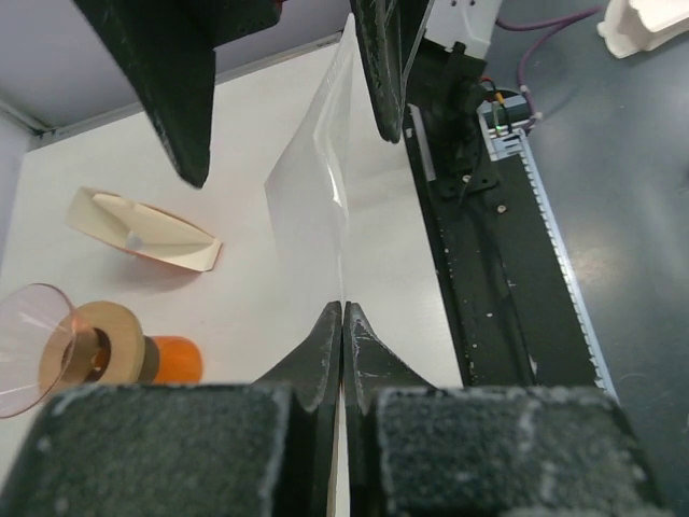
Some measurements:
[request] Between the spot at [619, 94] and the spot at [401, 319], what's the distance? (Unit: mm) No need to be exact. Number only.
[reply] 388
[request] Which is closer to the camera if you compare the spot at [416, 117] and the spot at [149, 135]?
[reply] spot at [416, 117]
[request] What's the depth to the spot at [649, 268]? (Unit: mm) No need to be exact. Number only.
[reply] 439
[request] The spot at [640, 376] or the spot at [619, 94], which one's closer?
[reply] spot at [640, 376]
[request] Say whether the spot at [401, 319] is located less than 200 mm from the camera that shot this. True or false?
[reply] False.
